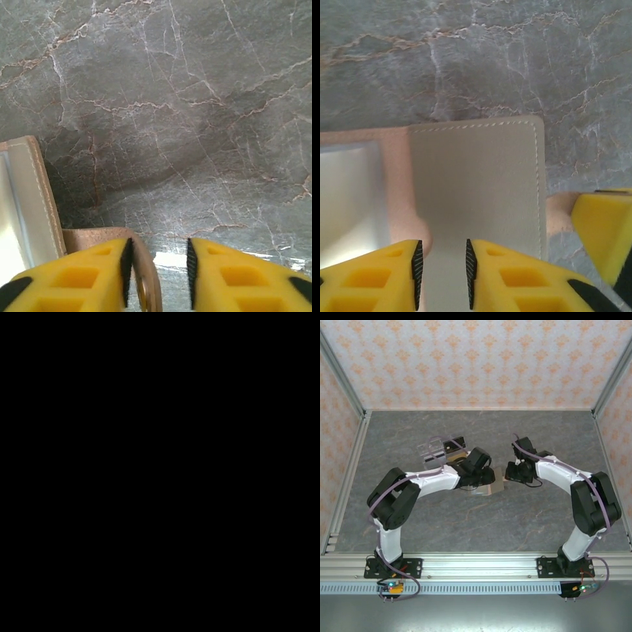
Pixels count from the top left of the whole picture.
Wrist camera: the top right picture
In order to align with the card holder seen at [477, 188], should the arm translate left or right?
Right
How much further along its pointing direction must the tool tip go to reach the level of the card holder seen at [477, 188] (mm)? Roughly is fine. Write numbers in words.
Forty-three millimetres
